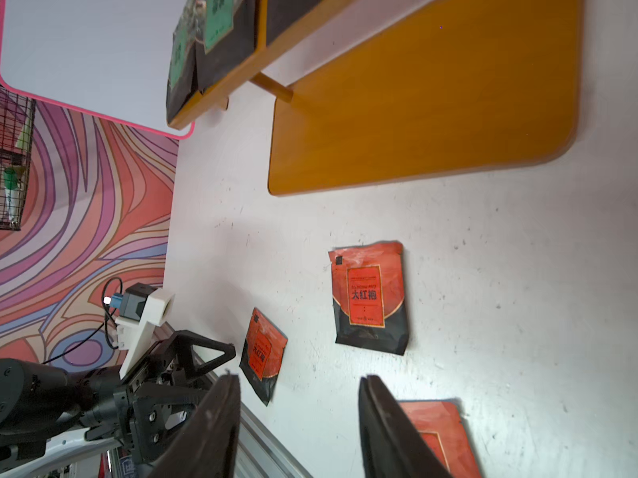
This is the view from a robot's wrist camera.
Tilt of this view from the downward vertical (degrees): 43
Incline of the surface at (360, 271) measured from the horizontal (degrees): 3
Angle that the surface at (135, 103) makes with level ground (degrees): 66
